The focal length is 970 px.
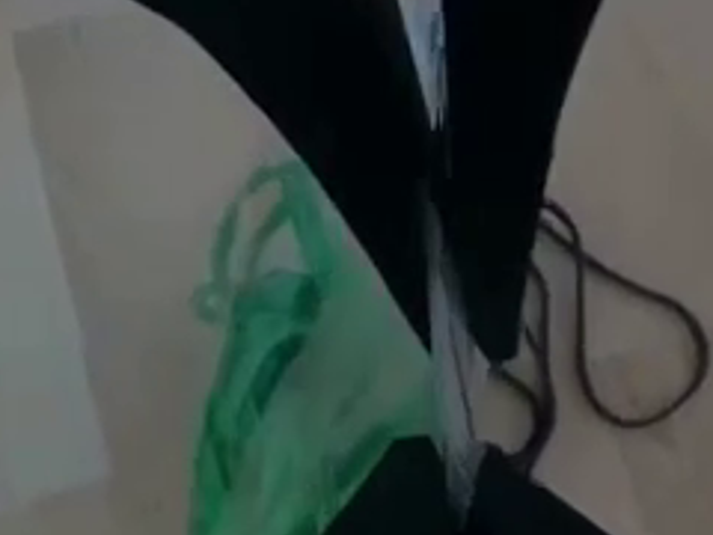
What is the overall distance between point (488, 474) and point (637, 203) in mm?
194

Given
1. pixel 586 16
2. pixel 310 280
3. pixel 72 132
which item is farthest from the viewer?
pixel 72 132

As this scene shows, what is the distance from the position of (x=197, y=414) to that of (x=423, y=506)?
18.1 centimetres

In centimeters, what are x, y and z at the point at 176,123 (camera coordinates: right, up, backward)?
(-5.2, 4.1, -28.1)

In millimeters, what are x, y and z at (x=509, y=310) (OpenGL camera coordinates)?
(19, -6, -124)

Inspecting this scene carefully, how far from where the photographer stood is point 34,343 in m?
0.264

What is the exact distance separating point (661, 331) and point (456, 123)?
0.568 feet

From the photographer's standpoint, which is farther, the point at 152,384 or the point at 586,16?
the point at 152,384

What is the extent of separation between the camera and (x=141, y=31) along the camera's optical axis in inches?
11.42

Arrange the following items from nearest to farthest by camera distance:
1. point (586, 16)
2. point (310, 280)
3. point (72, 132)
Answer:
point (586, 16) → point (310, 280) → point (72, 132)

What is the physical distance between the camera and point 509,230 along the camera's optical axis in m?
0.115

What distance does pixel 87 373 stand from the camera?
261mm

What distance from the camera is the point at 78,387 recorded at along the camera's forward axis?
260 mm

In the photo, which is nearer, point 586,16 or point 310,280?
point 586,16

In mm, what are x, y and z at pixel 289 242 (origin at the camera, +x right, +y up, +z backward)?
(-19, 7, -267)

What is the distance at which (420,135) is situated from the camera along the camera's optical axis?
11.4 centimetres

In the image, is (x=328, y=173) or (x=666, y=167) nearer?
(x=328, y=173)

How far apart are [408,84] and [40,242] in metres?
0.185

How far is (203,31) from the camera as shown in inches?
3.78

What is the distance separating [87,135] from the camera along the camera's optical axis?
281mm

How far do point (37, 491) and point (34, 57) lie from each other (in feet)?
0.418

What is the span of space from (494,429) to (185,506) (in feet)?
0.273

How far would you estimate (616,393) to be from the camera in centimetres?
25.4
